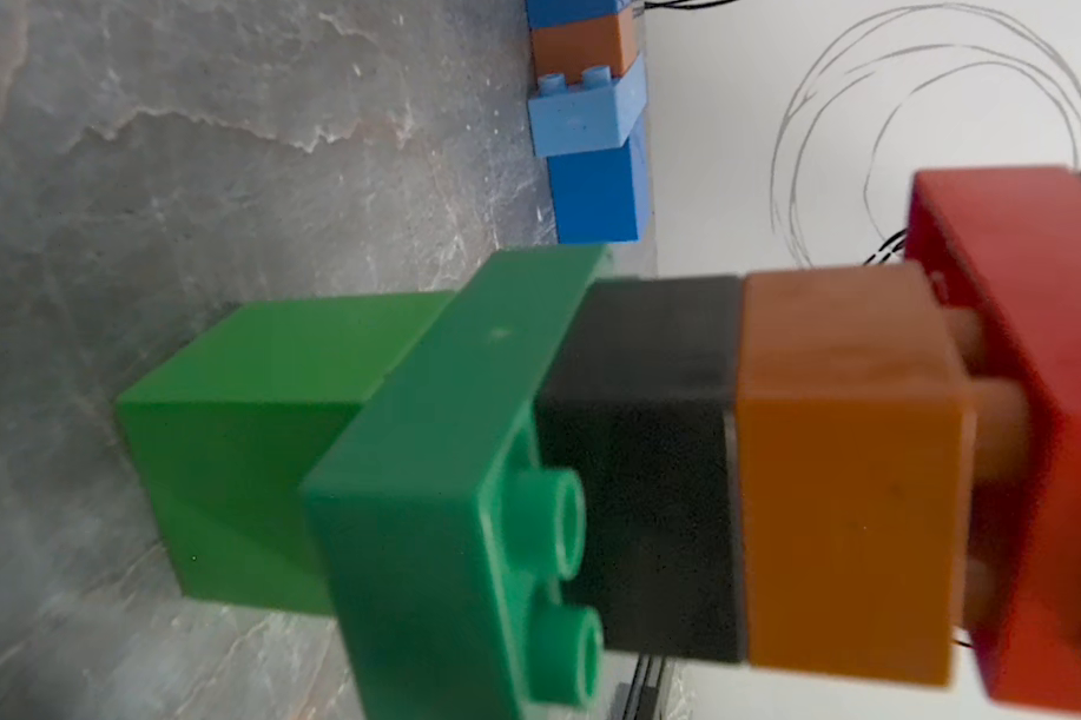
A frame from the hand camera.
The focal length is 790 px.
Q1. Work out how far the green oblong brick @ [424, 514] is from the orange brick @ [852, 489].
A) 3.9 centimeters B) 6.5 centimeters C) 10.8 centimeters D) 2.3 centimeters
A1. A

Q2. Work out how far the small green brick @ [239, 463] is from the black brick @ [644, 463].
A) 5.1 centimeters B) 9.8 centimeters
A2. A

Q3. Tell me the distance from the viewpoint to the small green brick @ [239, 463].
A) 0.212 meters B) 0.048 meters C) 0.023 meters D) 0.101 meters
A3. D

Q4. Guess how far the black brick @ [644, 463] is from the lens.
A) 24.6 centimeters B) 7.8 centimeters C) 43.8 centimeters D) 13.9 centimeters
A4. B

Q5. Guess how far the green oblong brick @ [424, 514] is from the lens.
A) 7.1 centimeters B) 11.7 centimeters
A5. A

